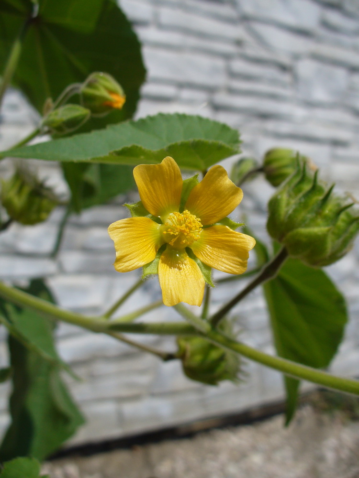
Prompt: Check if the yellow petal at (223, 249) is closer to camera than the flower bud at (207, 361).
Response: yes

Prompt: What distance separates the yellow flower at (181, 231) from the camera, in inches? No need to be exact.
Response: 4

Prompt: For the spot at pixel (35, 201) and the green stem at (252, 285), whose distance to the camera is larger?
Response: spot at pixel (35, 201)

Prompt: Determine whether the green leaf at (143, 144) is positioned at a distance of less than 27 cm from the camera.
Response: yes

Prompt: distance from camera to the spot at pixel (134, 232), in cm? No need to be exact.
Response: 10

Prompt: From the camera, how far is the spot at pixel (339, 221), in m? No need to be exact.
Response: 0.11

